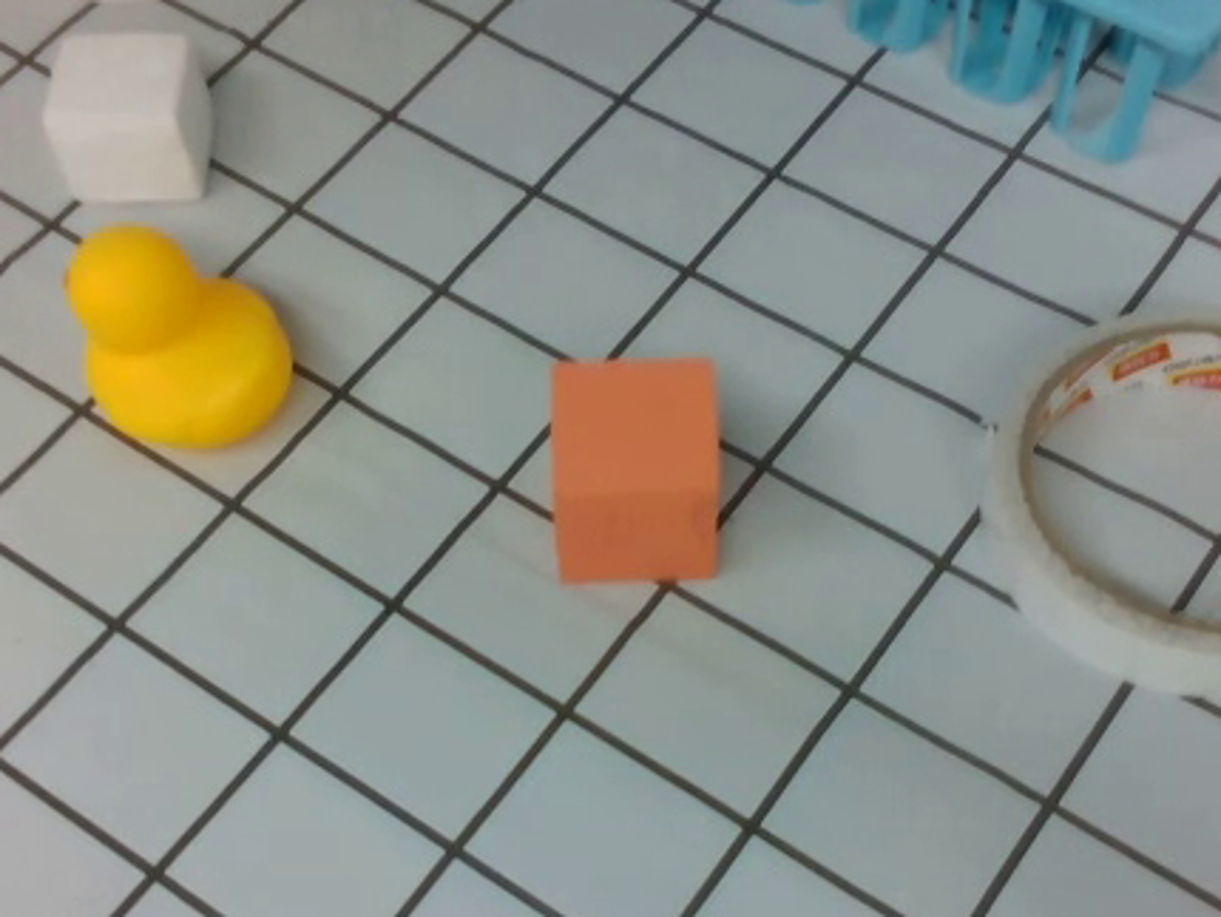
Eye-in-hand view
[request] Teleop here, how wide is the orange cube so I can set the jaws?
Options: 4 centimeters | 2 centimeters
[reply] 4 centimeters
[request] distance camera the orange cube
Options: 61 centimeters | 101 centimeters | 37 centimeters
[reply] 37 centimeters
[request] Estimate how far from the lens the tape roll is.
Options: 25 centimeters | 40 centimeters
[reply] 40 centimeters
